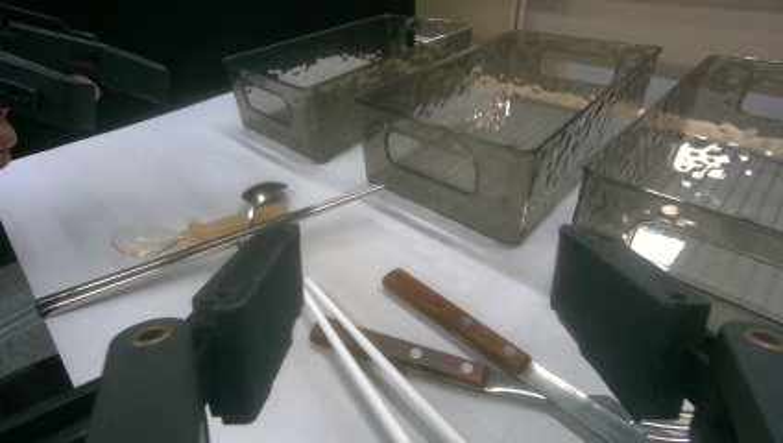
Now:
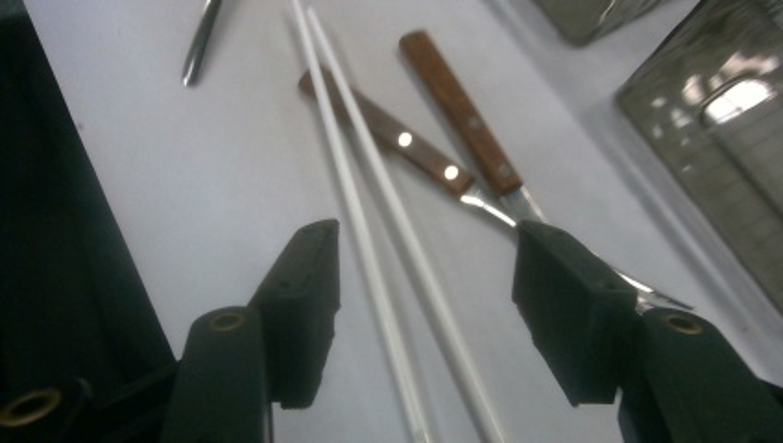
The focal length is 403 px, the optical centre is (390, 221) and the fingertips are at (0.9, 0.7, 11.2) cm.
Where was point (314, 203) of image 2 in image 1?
[351, 440]
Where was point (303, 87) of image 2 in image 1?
[314, 339]
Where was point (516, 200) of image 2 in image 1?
[532, 374]
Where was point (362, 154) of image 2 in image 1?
[383, 379]
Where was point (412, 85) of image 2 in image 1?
[404, 310]
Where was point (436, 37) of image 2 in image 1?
[410, 270]
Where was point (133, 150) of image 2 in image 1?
out of view
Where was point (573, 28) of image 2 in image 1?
[506, 235]
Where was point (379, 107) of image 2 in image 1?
[384, 334]
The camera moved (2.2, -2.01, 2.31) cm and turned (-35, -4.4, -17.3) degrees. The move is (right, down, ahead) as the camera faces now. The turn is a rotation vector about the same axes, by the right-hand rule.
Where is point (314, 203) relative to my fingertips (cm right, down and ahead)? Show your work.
Same point in image 1: (351, 440)
Lens distortion: small
Without the rotation = (351, 440) rotated by (35, 4.4, 17.3) degrees = (364, 164)
Parallax in x = 364 - 314 = 50 px
Pixels from centre = 364 - 390 = -26 px
Depth = (focal length * move right - pixels from centre * move ahead) / parallax = (403 * 2.2 - (-26) * 2.31) / 50 = (886.6 - (-60.06)) / 50 = 946.66 / 50 = 18.9 cm
Right of the camera = (x - centre x) * depth / focal length = (314 - 390) * 18.9 / 403 = -3.6 cm
Down from the camera = (y - centre y) * depth / focal length = (203 - 221) * 18.9 / 403 = -0.8 cm
From the fingertips = (right, down, depth) - fingertips = (-3.6, -0.8, 18.9) - (0.9, 0.7, 11.2) = (-4.5, -1.5, 7.7) cm
Between the fingers? no
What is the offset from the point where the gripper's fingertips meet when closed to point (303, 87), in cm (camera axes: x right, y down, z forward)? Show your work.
Same point in image 1: (314, 339)
Lens distortion: small
Without the rotation = (314, 339) rotated by (35, 4.4, 17.3) degrees = (351, 64)
Parallax in x = 351 - 303 = 48 px
Pixels from centre = 351 - 390 = -39 px
Depth = (focal length * move right - pixels from centre * move ahead) / parallax = (403 * 2.2 - (-39) * 2.31) / 48 = (886.6 - (-90.09)) / 48 = 976.69 / 48 = 20.3 cm
Right of the camera = (x - centre x) * depth / focal length = (303 - 390) * 20.3 / 403 = -4.4 cm
Down from the camera = (y - centre y) * depth / focal length = (87 - 221) * 20.3 / 403 = -6.7 cm
From the fingertips = (right, down, depth) - fingertips = (-4.4, -6.7, 20.3) - (0.9, 0.7, 11.2) = (-5.3, -7.4, 9.1) cm
Between the fingers? no
